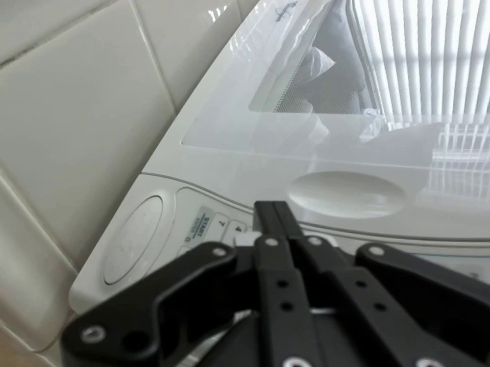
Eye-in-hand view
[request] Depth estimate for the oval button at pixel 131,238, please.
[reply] I'd estimate 237 mm.
